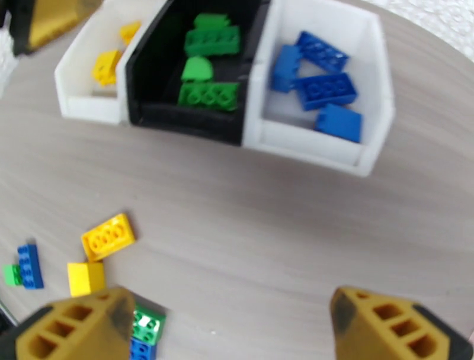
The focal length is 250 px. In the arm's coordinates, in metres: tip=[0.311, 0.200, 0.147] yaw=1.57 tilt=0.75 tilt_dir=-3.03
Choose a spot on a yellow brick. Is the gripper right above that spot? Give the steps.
Yellow brick: at (108, 237)
Where the gripper would land: (254, 272)
Offset right in the picture ≈ -0.150 m
Offset up in the picture ≈ 0.029 m
Picture right, in the arm's axes = (cos(yaw), sin(yaw)) = (cos(1.57), sin(1.57)) = (0.001, 1.000)
Picture up, in the arm's axes = (-sin(yaw), cos(yaw)) = (-1.000, 0.001)
Move = offset right × picture right + offset up × picture up = -0.150 × (0.001, 1.000) + 0.029 × (-1.000, 0.001) = (-0.029, -0.150) m
Goal = tip + move = (0.311, 0.200) + (-0.029, -0.150) = (0.282, 0.050) m
Distance to move = √((-0.029)² + (-0.150)²) = 0.153 m
Lined up (within 0.02 m)? 0.153 ≥ 0.02, so no
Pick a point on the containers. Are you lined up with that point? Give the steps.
Containers: at (178, 115)
Where the gripper would land: (254, 272)
Offset right in the picture ≈ -0.065 m
Offset up in the picture ≈ 0.140 m
Picture right, in the arm's axes = (cos(yaw), sin(yaw)) = (cos(1.57), sin(1.57)) = (0.001, 1.000)
Picture up, in the arm's axes = (-sin(yaw), cos(yaw)) = (-1.000, 0.001)
Move = offset right × picture right + offset up × picture up = -0.065 × (0.001, 1.000) + 0.140 × (-1.000, 0.001) = (-0.140, -0.065) m
Goal = tip + move = (0.311, 0.200) + (-0.140, -0.065) = (0.171, 0.135) m
Distance to move = √((-0.140)² + (-0.065)²) = 0.154 m
Lined up (within 0.02 m)? 0.154 ≥ 0.02, so no
